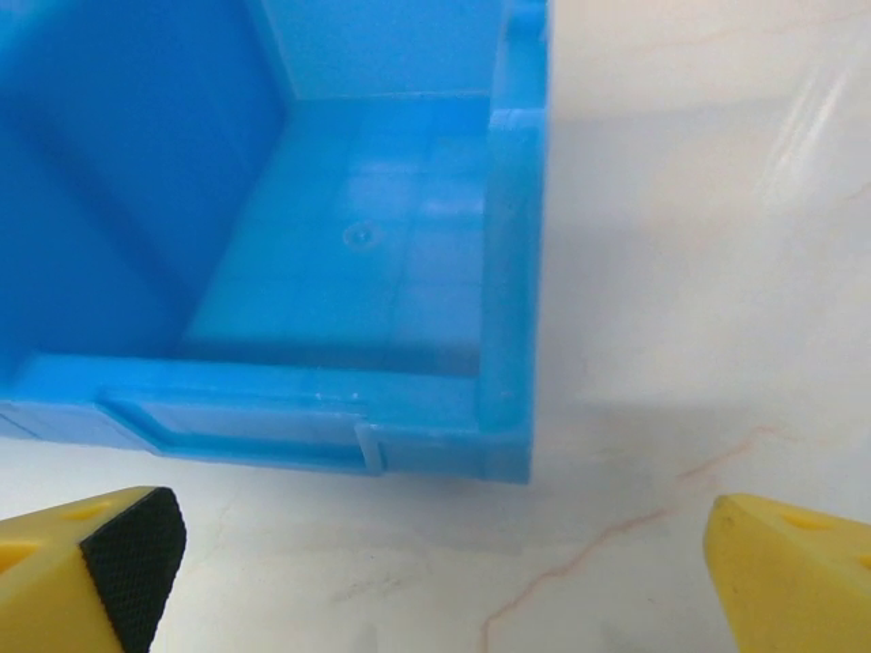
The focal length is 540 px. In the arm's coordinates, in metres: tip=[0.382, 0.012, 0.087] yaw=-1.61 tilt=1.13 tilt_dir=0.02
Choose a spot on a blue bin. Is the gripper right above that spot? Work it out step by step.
Blue bin: pixel (270, 203)
Going straight down, the gripper lands at: (465, 599)
Offset right in the image ≈ -0.090 m
Offset up in the image ≈ 0.172 m
Image right, in the arm's axes = (cos(yaw), sin(yaw)) = (cos(-1.61), sin(-1.61)) = (-0.039, -0.999)
Image up, in the arm's axes = (-sin(yaw), cos(yaw)) = (0.999, -0.039)
Move = offset right × image right + offset up × image up = -0.090 × (-0.039, -0.999) + 0.172 × (0.999, -0.039) = (0.175, 0.083) m
New position = tip + move = (0.382, 0.012) + (0.175, 0.083) = (0.557, 0.095) m
Distance to move = √(0.175² + 0.083²) = 0.194 m
Lined up (within 0.02 m)? 0.194 ≥ 0.02, so no
